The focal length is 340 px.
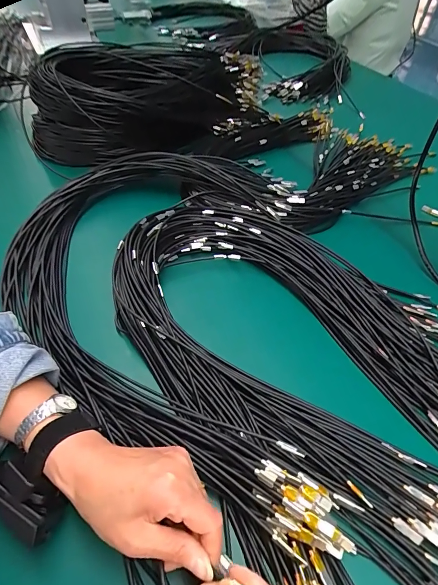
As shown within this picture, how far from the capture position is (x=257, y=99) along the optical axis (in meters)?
0.760

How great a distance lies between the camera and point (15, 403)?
0.918 feet

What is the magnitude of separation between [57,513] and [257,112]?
789 millimetres

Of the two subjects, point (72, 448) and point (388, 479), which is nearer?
point (72, 448)

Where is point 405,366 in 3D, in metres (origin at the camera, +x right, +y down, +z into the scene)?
(0.210, 0.084, 0.380)

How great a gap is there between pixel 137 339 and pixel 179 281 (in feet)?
0.384

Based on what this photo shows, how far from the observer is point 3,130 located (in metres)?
0.714

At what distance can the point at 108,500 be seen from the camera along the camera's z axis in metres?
0.229

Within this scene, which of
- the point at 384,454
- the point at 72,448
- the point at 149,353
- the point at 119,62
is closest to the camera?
the point at 72,448

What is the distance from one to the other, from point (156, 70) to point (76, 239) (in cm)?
43.9

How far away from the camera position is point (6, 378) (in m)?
0.279

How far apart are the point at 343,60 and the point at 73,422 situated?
4.015ft

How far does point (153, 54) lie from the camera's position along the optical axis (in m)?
0.694

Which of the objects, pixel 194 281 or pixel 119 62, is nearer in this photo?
pixel 194 281

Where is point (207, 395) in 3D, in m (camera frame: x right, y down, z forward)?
(-0.012, 0.103, 0.337)

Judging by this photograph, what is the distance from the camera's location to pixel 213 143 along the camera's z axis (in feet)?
2.458

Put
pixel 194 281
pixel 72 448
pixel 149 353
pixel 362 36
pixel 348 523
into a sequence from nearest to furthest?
pixel 72 448 → pixel 348 523 → pixel 149 353 → pixel 194 281 → pixel 362 36

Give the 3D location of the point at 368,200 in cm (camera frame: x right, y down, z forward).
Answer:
(27.6, -17.0, 62.3)

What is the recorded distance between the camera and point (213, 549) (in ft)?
0.746

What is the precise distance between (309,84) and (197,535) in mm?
1067

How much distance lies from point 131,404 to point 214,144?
0.609 m

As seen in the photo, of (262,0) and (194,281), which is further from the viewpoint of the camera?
(262,0)

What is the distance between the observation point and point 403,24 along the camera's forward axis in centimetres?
132.8
